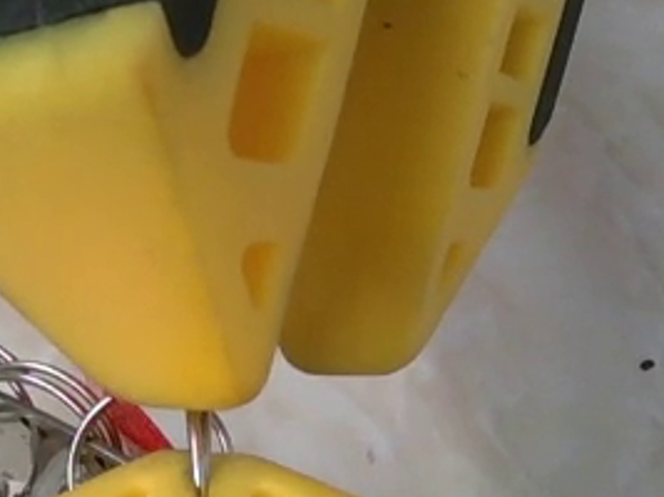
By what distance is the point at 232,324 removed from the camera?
3.01 inches

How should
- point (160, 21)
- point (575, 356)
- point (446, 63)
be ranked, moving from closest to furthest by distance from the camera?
point (160, 21) < point (446, 63) < point (575, 356)

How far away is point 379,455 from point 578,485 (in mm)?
51

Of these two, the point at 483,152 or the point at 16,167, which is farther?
the point at 483,152

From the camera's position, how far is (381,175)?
0.110 metres

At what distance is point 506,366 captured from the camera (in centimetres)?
28.2

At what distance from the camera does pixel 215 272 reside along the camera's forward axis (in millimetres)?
72

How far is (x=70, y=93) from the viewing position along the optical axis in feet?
0.199

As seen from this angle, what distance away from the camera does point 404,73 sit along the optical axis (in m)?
0.109

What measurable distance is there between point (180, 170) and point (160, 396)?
28 millimetres

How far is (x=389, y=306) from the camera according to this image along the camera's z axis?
0.361ft

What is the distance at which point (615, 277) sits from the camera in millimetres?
306

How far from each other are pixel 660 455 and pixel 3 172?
24.2 cm

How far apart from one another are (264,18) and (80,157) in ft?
0.053

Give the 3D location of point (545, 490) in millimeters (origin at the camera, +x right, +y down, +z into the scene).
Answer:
(53, 61, 265)

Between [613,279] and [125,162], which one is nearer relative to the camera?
[125,162]

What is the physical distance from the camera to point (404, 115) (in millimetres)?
109

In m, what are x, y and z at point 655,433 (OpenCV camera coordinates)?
(0.085, 0.048, 0.279)

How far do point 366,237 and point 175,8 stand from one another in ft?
0.183

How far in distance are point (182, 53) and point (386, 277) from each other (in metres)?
0.054

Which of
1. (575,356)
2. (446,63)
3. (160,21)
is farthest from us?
(575,356)

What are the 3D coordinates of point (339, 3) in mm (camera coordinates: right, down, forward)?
(1, -19, 75)

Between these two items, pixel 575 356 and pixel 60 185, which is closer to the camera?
pixel 60 185
